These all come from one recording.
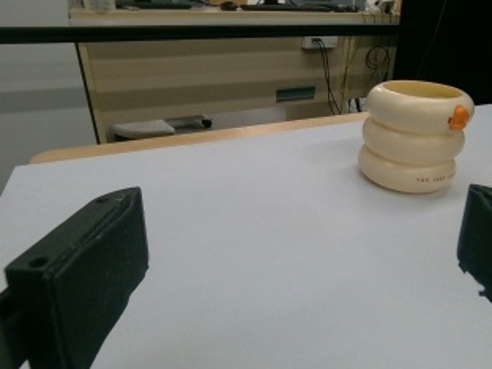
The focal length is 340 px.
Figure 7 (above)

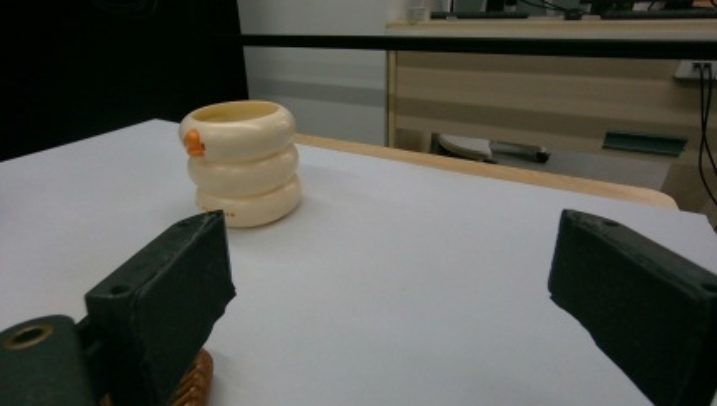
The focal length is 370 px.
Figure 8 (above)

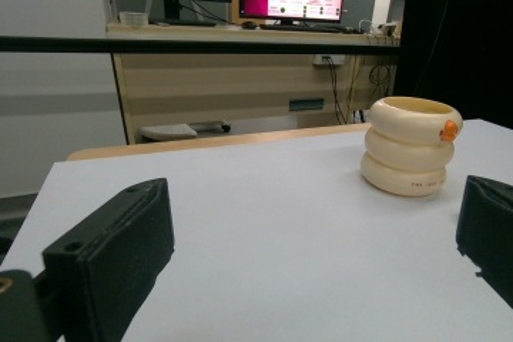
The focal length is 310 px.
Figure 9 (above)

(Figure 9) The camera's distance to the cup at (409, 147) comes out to 33.6 cm.
